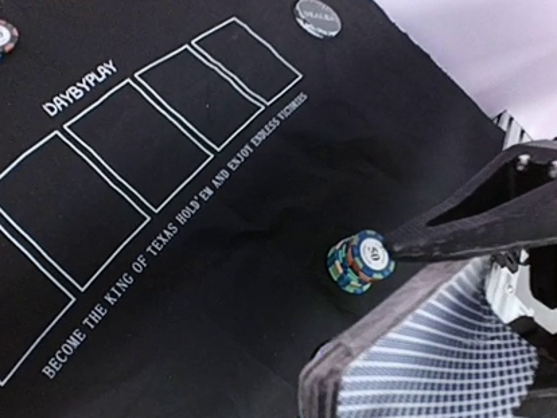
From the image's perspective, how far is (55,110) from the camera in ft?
1.008

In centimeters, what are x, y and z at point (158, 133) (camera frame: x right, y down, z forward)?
(-9.3, -5.7, 34.1)

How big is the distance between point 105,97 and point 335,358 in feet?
1.001

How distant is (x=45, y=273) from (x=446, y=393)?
9.43 inches

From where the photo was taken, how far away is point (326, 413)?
0.090 m

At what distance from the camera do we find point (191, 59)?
392mm

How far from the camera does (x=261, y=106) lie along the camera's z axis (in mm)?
403

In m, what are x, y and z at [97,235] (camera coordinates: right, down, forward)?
(-0.118, 0.017, 0.284)

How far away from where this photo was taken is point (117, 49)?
359mm

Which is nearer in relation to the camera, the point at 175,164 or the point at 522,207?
the point at 522,207

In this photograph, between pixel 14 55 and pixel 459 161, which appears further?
pixel 459 161

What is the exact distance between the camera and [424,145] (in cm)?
49.6

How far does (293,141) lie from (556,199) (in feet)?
0.989

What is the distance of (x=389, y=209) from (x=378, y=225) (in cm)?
2.6

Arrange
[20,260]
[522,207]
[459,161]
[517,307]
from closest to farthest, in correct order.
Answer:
[522,207], [20,260], [517,307], [459,161]

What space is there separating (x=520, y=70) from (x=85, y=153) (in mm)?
620

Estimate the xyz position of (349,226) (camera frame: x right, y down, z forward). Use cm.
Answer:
(6.0, 1.5, 38.7)

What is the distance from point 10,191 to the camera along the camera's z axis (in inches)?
10.53

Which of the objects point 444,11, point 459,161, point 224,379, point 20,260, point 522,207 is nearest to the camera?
point 522,207

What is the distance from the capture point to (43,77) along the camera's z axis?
1.028 feet

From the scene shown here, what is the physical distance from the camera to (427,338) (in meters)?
0.105

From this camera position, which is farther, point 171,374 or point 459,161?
point 459,161

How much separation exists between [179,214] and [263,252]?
0.067 metres
